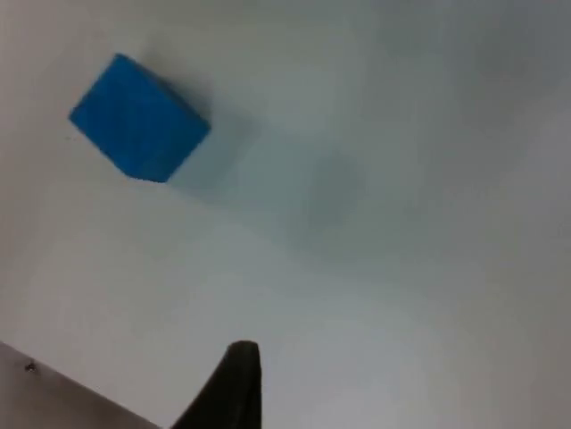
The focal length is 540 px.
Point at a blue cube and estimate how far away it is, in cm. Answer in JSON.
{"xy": [138, 119], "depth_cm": 29.8}
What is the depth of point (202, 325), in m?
0.34
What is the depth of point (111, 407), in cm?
35.4
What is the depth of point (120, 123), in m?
0.30
